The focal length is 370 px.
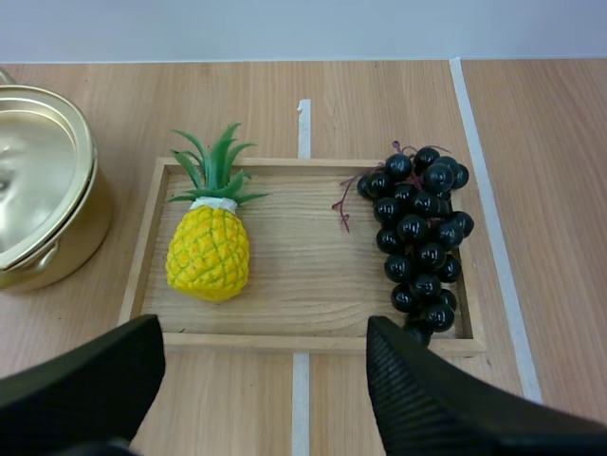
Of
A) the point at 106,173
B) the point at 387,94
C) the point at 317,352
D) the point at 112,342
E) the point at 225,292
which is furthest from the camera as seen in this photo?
the point at 387,94

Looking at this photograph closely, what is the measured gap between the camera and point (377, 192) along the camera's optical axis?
288mm

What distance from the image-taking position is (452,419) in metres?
0.06

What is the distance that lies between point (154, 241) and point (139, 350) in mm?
222

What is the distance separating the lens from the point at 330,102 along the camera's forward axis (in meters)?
0.38

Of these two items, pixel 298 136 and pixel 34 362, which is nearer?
pixel 34 362

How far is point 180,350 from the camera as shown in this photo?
0.28 m

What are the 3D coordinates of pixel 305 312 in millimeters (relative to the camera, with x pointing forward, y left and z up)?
(281, 2, -61)

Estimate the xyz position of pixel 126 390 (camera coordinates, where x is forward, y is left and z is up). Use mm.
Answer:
(94, 47, -41)

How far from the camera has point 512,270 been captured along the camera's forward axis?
30.0 centimetres

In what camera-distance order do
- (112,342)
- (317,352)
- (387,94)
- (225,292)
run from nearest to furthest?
(112,342)
(225,292)
(317,352)
(387,94)

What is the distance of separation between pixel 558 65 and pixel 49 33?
544 mm

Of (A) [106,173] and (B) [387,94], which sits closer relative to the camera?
(A) [106,173]

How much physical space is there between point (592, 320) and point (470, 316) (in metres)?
0.11

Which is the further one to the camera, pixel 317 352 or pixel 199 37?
pixel 199 37

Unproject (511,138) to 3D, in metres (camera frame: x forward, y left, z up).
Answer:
(0.356, -0.199, 0.091)

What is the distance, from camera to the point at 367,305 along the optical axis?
28.2 centimetres

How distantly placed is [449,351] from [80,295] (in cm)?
29.0

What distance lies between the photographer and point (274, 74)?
0.40 m

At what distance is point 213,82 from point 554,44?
36.5cm

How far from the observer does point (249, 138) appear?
1.193 ft

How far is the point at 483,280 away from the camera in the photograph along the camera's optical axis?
297 millimetres

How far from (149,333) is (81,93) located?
39.2 cm
